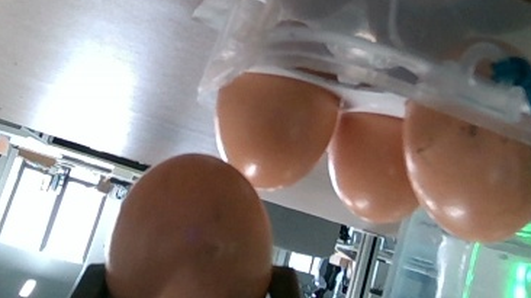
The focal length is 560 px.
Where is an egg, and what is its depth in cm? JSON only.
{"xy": [189, 255], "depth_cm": 13.7}
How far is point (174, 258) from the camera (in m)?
0.14
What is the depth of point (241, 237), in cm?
14.3
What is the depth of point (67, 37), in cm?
34.9
